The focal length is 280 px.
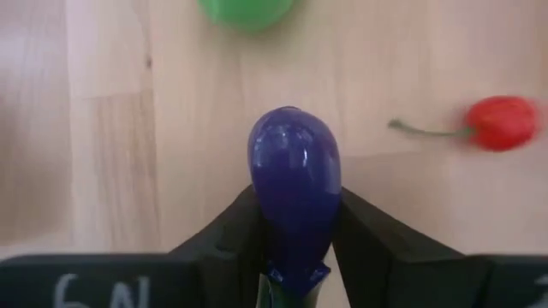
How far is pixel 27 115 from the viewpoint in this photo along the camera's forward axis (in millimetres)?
150

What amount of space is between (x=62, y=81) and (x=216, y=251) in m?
0.152

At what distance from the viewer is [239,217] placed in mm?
71

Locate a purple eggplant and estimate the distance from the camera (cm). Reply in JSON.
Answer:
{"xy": [294, 185], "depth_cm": 8.2}

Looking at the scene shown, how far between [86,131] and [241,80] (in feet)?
0.287

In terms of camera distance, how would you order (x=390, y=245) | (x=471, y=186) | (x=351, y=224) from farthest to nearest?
(x=471, y=186), (x=351, y=224), (x=390, y=245)

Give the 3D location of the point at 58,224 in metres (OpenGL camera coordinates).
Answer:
(-0.113, -0.038, -0.145)

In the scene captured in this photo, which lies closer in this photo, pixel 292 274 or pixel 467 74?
pixel 292 274

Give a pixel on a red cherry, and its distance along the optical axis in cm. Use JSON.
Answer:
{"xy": [503, 121], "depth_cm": 11.0}

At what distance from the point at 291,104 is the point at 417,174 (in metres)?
0.069

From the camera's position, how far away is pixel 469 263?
42 millimetres

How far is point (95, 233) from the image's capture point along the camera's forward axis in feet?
0.470

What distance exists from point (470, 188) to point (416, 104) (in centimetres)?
4.7

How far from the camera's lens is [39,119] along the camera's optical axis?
149 mm

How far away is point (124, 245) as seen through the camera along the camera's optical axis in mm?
142

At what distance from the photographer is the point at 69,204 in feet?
0.476

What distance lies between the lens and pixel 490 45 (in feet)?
0.436

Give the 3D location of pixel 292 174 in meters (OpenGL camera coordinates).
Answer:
(0.006, -0.006, -0.081)

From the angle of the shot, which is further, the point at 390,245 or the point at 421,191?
the point at 421,191
